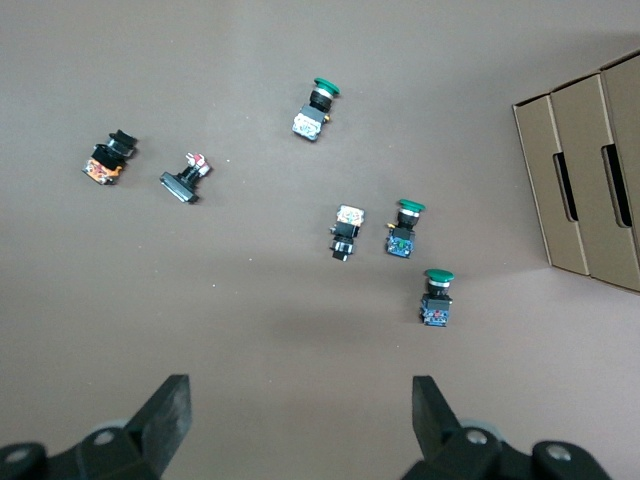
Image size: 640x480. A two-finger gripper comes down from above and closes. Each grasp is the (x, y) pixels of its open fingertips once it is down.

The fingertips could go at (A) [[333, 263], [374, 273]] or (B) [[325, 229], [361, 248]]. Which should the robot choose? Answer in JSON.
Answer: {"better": "B", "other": "slips"}

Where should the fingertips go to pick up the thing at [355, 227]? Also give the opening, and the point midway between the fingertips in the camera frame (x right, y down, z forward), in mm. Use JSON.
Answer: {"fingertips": [[326, 229], [364, 239]], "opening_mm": 57, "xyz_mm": [33, -11, 556]}

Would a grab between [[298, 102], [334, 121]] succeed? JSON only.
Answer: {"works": true}

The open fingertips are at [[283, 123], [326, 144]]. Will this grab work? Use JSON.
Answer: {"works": true}

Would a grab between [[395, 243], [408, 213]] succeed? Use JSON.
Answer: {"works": false, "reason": "too_narrow"}

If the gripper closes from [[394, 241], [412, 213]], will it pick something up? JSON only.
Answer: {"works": false, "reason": "too_narrow"}

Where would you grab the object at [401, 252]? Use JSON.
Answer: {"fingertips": [[384, 222], [419, 232]]}

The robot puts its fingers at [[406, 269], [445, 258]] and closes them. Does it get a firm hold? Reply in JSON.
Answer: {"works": false, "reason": "misses"}

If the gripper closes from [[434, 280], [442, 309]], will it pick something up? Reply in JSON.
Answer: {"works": false, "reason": "too_narrow"}

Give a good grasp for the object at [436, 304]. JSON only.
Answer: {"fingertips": [[415, 294], [453, 298]]}

